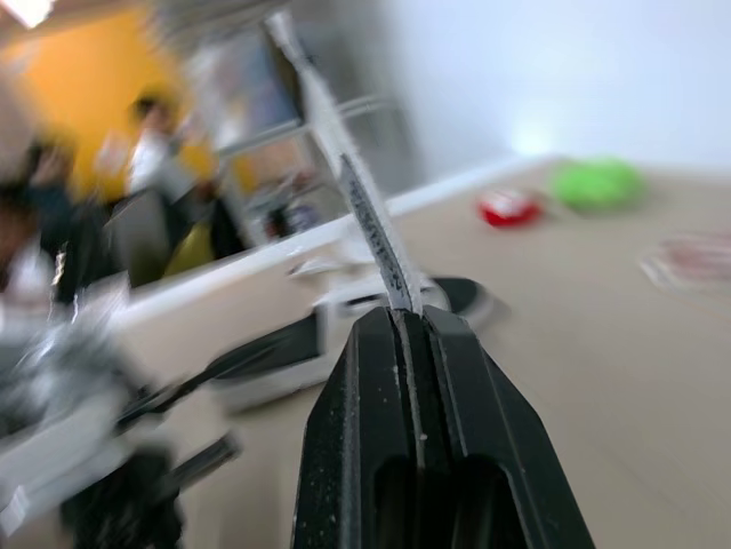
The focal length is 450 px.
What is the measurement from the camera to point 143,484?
217 mm

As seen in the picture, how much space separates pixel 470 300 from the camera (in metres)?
0.381

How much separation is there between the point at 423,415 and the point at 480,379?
0.035ft

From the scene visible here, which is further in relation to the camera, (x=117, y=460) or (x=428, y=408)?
(x=117, y=460)

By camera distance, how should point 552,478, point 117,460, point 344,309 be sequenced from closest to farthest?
point 552,478, point 117,460, point 344,309

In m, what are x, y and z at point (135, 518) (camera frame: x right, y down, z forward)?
(-0.110, 0.114, 0.212)

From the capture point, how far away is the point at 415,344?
0.075 m

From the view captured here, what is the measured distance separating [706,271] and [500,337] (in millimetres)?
173

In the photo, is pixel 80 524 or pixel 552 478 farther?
pixel 80 524

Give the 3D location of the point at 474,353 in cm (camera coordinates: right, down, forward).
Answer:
(1.7, 1.2, 7.1)

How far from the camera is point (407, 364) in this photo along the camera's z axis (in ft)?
0.229

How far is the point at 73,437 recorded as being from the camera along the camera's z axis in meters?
0.169

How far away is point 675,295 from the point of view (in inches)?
13.51

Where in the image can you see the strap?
(369,217)

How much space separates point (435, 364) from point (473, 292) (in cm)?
33.2

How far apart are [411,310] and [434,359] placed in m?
0.021

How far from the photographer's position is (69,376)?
0.719 ft

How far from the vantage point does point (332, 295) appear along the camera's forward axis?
40.5 centimetres
